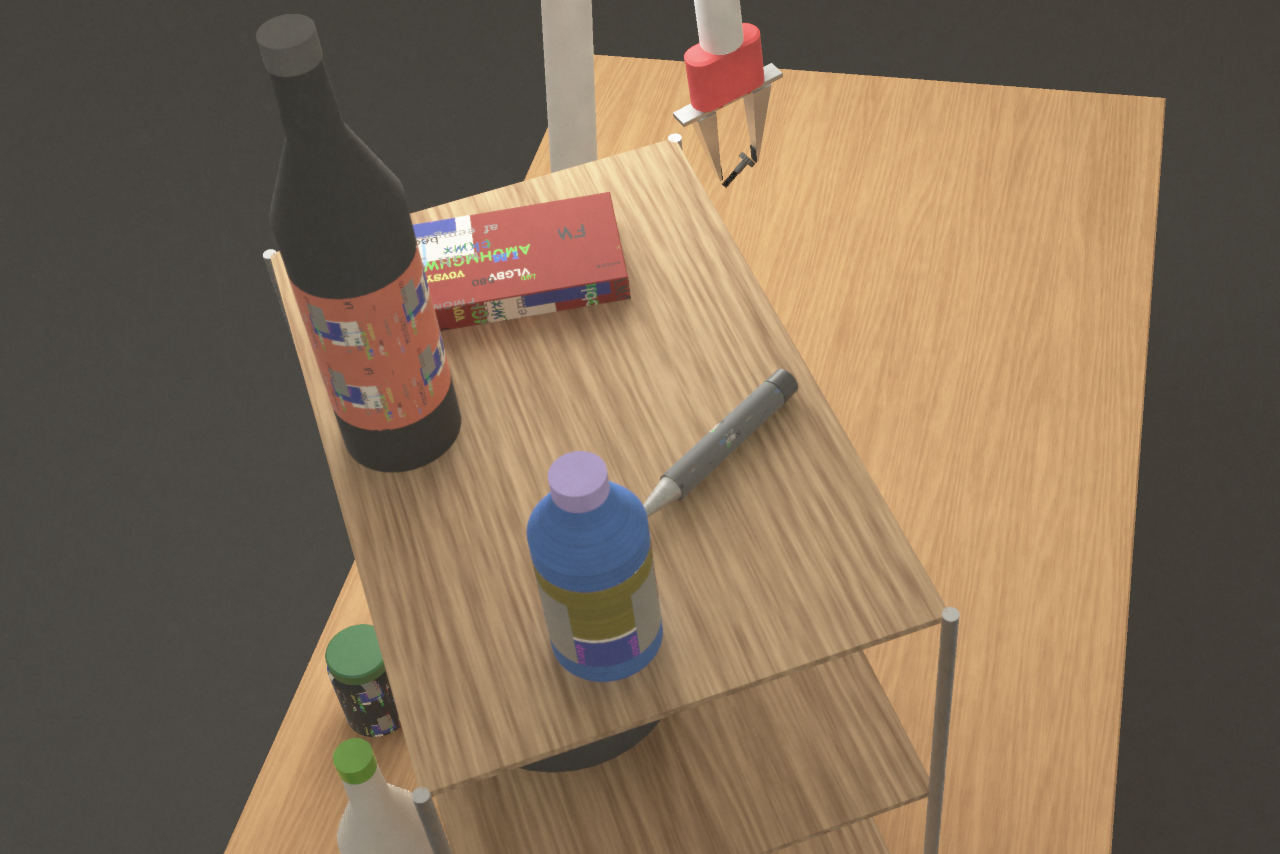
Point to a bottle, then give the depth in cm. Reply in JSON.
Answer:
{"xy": [355, 268], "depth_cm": 91.1}

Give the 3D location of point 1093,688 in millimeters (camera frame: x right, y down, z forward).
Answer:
(428, 247, 1569)

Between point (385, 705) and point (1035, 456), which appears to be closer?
point (385, 705)

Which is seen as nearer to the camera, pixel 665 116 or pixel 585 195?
pixel 585 195

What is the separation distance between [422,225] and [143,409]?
203.6cm

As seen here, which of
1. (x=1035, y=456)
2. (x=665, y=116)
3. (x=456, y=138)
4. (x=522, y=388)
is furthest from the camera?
(x=456, y=138)

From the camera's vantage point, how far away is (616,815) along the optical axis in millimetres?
1083

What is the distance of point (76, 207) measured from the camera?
3458 mm

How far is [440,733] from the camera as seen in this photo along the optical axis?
2.978 feet

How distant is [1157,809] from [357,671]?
131.4 centimetres

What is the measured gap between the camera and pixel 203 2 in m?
3.93

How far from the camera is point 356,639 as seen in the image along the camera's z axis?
1.55 m

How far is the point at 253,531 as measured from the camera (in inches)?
111.36

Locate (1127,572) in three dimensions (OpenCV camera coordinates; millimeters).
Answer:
(485, 145, 1654)

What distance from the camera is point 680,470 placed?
99.3cm

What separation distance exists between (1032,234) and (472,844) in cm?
119.1

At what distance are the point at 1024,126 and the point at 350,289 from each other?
140.4 centimetres

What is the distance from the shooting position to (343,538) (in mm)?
2800
